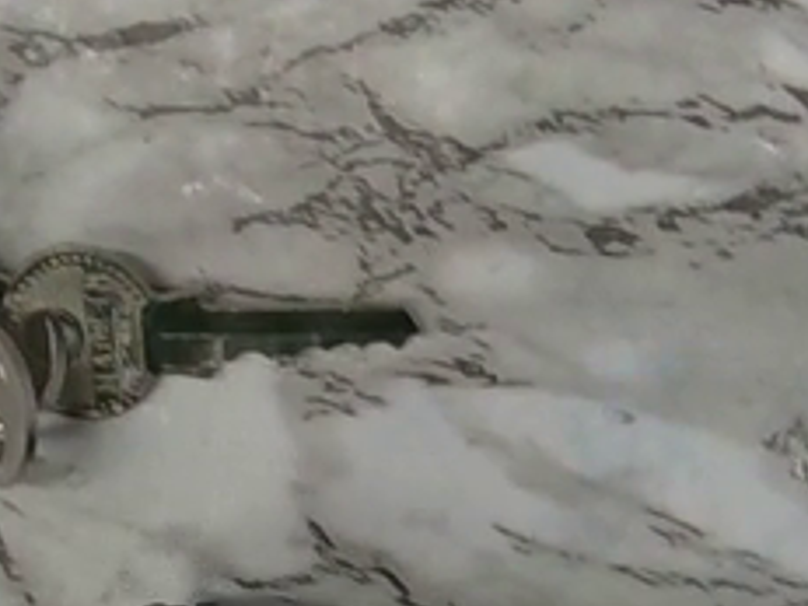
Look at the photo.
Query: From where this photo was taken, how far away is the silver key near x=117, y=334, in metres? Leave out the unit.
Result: 0.152
